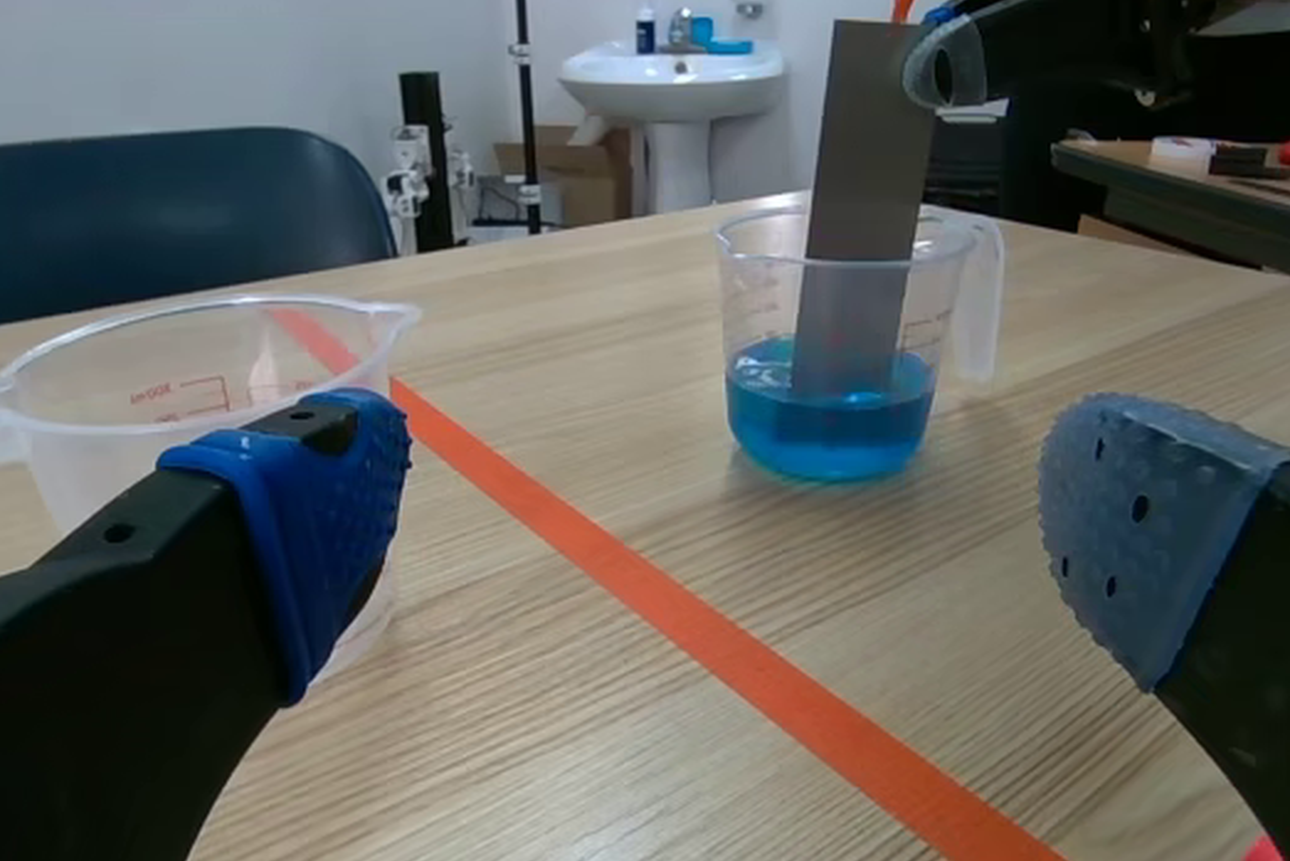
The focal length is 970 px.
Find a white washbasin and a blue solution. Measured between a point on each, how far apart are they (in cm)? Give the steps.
White washbasin: pixel (620, 85), depth ≈ 247.1 cm
Blue solution: pixel (839, 437), depth ≈ 34.7 cm
Gap in the image plane ≈ 93.2 cm
Depth gap = 247.1 - 34.7 = 212.4 cm
Straight-line distance = √(gap in the image plane² + depth gap²) = √(93.2² + 212.4²) = 231.9 cm
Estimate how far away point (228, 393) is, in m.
0.273
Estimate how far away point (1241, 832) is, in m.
0.210
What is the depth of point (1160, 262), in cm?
65.6
